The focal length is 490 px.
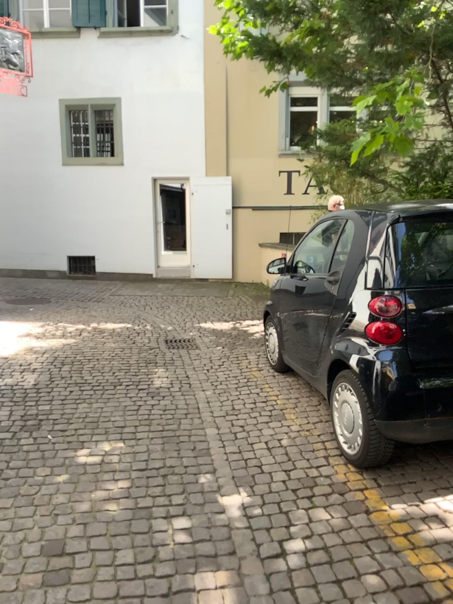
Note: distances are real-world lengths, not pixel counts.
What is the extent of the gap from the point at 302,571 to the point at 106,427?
1.83m

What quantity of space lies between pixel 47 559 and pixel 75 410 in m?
1.69

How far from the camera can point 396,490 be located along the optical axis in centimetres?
263

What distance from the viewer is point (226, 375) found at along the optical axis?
15.2ft

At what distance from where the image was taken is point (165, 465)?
2.97 metres

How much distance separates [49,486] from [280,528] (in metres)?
1.26

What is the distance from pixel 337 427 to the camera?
308 cm

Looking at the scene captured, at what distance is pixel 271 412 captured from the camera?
378cm

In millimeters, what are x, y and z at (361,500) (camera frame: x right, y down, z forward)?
(691, 1034, 2559)

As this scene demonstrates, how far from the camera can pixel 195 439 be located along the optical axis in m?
3.34

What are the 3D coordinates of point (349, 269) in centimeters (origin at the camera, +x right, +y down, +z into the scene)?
(77, -20, 313)

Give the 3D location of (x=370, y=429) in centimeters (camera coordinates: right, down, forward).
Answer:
(79, 71, 273)

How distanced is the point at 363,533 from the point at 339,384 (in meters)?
0.99

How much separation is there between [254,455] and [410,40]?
11.7 ft

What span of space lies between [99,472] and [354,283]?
1.89 m

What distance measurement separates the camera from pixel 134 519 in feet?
7.94

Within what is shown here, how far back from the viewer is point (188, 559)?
2150 millimetres

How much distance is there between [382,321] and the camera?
2713mm
